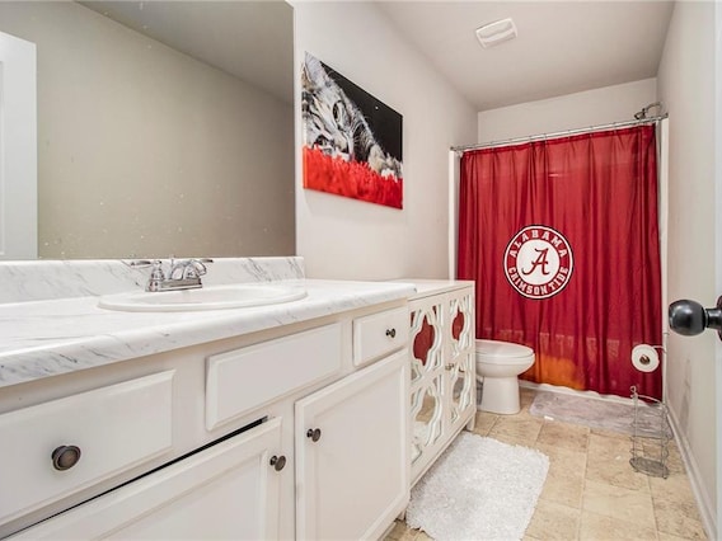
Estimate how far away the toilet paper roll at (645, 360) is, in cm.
192.6
